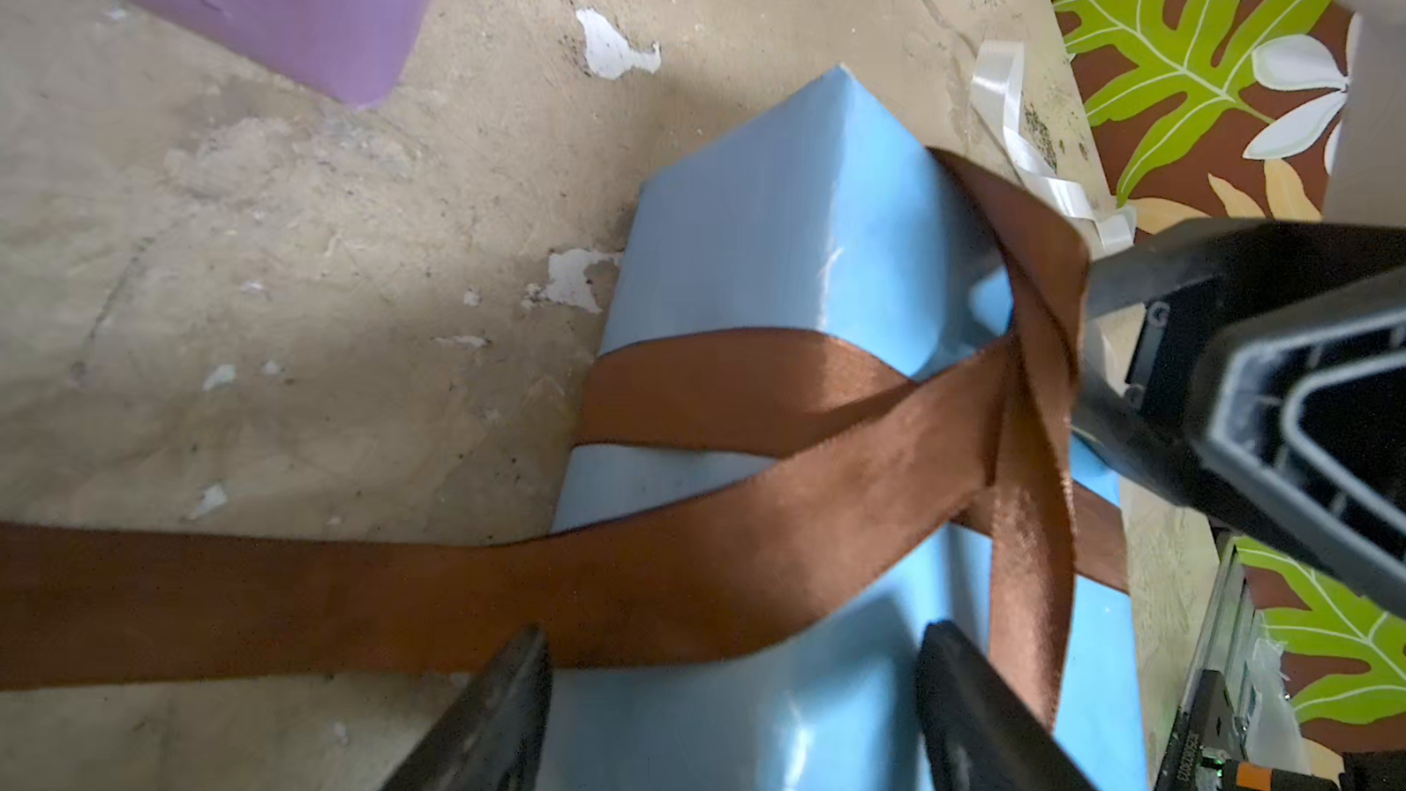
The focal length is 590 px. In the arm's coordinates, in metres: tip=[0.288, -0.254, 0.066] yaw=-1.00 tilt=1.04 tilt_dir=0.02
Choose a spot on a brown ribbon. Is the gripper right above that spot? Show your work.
Brown ribbon: at (166, 606)
Going straight down, the gripper lands at: (742, 659)
Gap right in the picture: about -0.071 m
Gap up in the picture: about 0.008 m
Picture right, in the arm's axes = (cos(yaw), sin(yaw)) = (cos(-1.00), sin(-1.00)) = (0.540, -0.841)
Picture up, in the arm's axes = (-sin(yaw), cos(yaw)) = (0.841, 0.540)
Move = gap right * picture right + gap up * picture up = -0.071 * (0.540, -0.841) + 0.008 * (0.841, 0.540) = (-0.032, 0.064) m
New position = tip + move = (0.288, -0.254) + (-0.032, 0.064) = (0.256, -0.190) m
Length of the move = sqrt((-0.032)^2 + 0.064^2) = 0.072 m
Lined up (within 0.02 m)? 0.072 >= 0.02, so no
